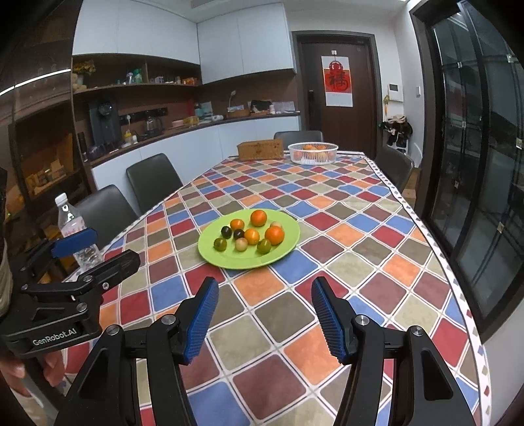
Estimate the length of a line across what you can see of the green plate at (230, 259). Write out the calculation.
Real size ≈ 21.8 cm
Opposite edges: (198, 250), (299, 227)
Apparent size = √((299 − 198)² + (250 − 227)²) = 104 px
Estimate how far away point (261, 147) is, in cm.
106.4
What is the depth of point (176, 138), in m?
1.415
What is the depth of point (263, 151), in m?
1.073
